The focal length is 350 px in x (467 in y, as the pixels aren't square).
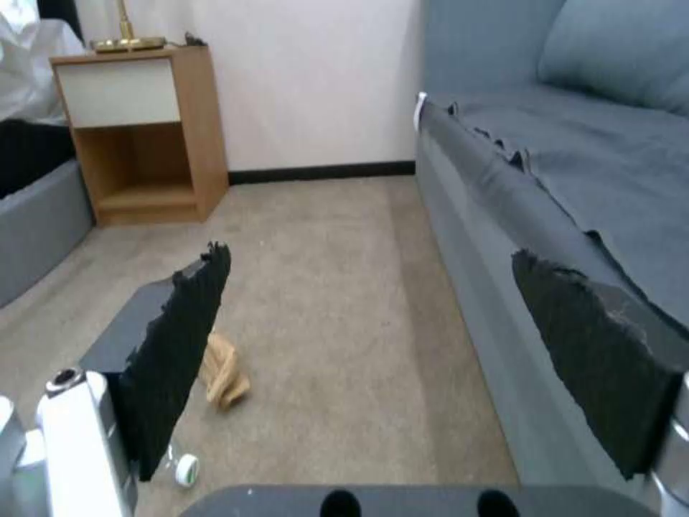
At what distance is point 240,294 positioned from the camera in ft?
2.980

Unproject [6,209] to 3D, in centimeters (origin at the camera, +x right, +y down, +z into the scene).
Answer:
(-90.0, -10.1, 92.1)

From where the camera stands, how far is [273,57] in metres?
1.380

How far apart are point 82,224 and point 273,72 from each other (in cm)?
80.2

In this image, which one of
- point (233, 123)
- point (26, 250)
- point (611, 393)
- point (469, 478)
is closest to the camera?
point (611, 393)

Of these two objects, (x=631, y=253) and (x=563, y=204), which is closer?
(x=631, y=253)

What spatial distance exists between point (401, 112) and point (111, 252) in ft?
3.682

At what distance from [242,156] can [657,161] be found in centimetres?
137.0

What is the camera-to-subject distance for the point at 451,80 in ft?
4.043

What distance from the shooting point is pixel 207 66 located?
134.0cm

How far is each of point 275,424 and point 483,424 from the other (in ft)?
1.154

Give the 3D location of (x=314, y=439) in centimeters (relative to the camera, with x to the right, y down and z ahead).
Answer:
(-5.1, 22.4, 57.8)

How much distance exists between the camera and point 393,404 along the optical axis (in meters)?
0.622

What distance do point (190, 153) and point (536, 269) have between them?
49.97 inches

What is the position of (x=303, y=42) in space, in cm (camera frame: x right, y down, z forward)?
(-16.5, -63.8, 136.2)

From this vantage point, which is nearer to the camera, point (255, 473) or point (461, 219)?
point (255, 473)

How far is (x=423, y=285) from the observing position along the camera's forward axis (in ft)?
2.938

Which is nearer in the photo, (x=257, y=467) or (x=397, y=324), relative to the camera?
(x=257, y=467)

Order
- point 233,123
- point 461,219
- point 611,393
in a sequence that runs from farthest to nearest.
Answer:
point 233,123 > point 461,219 > point 611,393

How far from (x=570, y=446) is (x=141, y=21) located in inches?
65.63

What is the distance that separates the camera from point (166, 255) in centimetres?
108.3

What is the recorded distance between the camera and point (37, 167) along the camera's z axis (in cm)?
108.1

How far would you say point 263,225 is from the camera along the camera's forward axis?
121.5cm
